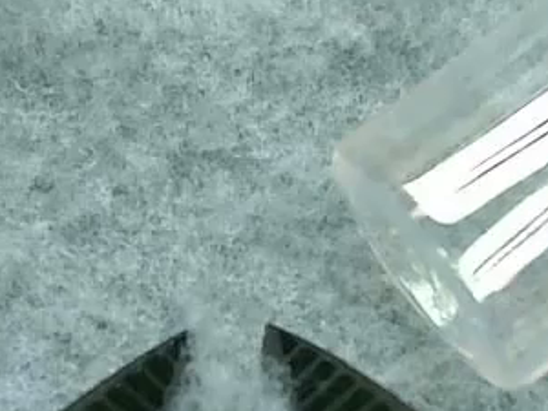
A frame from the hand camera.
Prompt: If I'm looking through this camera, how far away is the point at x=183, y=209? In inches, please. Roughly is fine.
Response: 5in

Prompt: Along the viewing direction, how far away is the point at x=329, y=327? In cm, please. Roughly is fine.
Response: 13cm

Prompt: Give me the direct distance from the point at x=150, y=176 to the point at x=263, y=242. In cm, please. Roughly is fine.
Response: 2cm

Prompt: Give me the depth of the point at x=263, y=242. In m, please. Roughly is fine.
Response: 0.14m

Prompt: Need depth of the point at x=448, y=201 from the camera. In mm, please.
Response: 131mm

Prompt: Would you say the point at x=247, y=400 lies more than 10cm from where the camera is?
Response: yes

